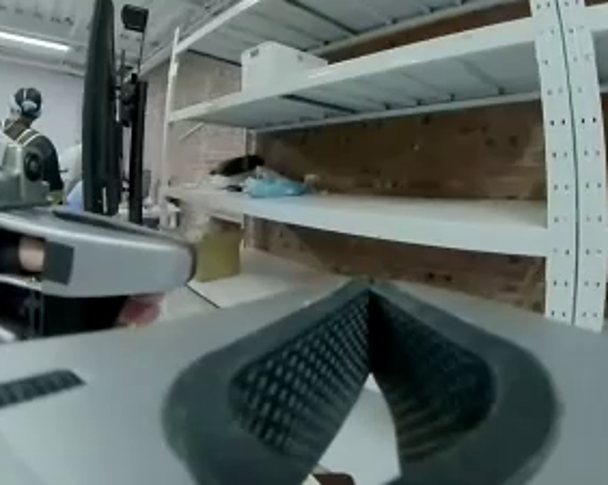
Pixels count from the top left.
> distance camera the spot at pixel (x=481, y=175)
Give it in metres.
1.17 meters
> distance camera the spot at pixel (x=374, y=1)
Give it in metres.
1.06 meters
> distance camera the spot at pixel (x=300, y=246)
Give it in metres.
2.05 meters
